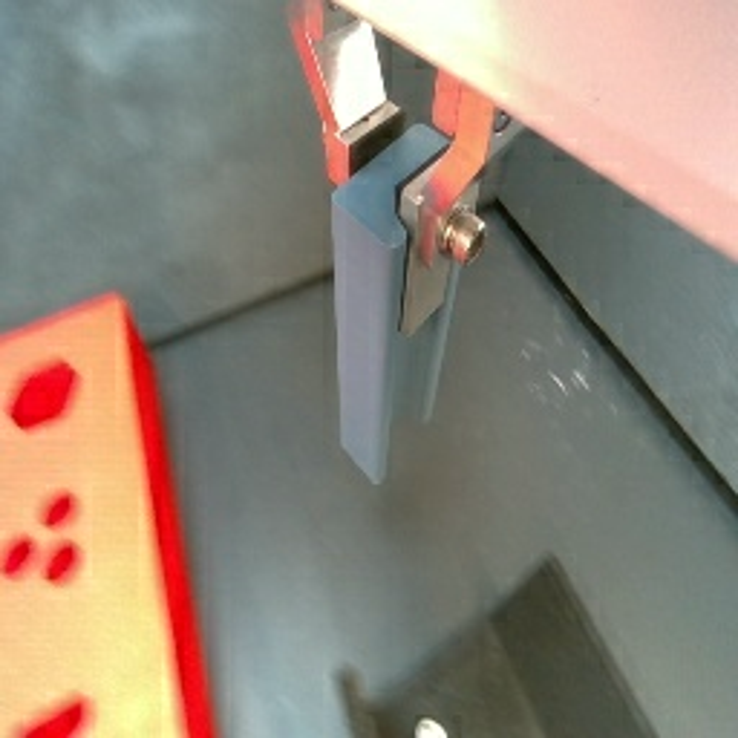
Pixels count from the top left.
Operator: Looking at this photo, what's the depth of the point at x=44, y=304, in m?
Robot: 0.284 m
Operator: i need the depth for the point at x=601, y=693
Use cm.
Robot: 18.2 cm
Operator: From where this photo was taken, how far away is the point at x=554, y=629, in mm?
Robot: 198 mm
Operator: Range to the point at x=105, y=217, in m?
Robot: 0.288 m
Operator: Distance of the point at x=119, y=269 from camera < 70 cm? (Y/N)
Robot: Y
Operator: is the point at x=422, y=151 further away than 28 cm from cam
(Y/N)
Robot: N
